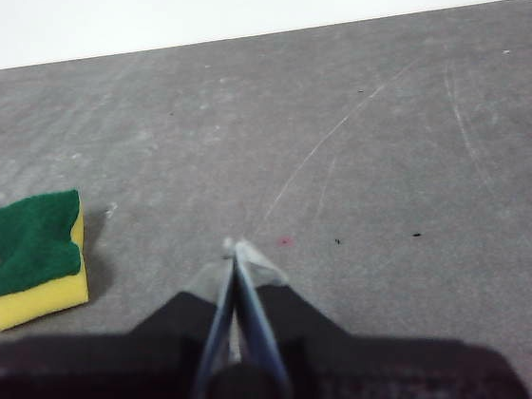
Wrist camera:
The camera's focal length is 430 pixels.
1. How far is it, along the gripper's heading, from the fingertips to the sponge? [centimeters]
12.2 centimeters
2. What's the sideways correction so the jaws line up with the sponge? [centimeters]
12.3 centimeters left
3. Up or down in my own frame, to aim at the sponge?
down
